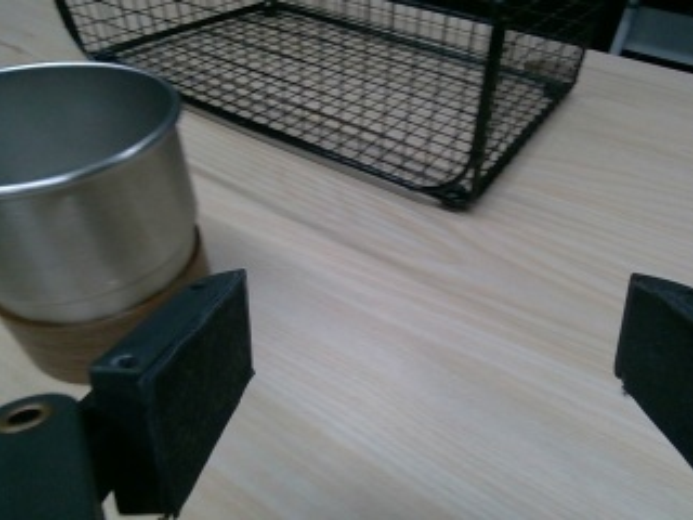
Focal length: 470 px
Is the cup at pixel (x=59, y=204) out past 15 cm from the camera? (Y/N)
N.
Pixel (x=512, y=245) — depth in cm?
22.6 cm.
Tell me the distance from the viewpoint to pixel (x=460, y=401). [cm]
16.5 cm.
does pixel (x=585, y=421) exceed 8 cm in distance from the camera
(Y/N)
Y.
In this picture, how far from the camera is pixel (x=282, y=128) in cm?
30.6 cm.
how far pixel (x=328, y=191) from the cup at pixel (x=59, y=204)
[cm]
15.4 cm.
